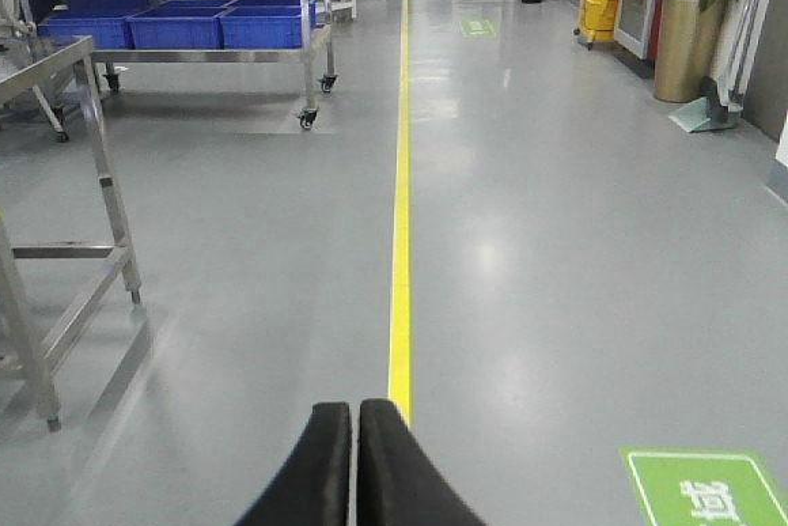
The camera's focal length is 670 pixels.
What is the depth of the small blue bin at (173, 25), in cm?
351.4
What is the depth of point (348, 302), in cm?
202.9
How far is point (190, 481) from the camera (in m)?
1.426
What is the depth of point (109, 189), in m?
1.866
